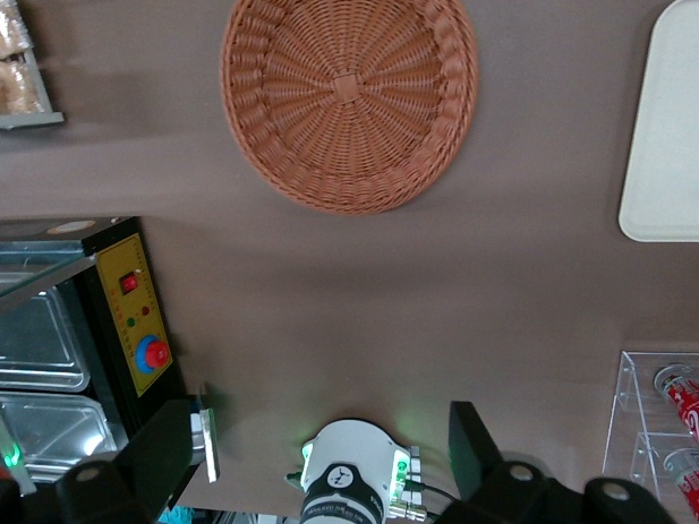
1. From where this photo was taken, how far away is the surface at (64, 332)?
24.0 inches
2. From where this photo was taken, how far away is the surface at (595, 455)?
26.3 inches
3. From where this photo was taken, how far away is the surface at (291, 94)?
21.6 inches
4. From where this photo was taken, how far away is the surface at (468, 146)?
21.2 inches
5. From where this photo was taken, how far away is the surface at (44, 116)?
23.5 inches
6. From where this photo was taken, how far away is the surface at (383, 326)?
25.7 inches
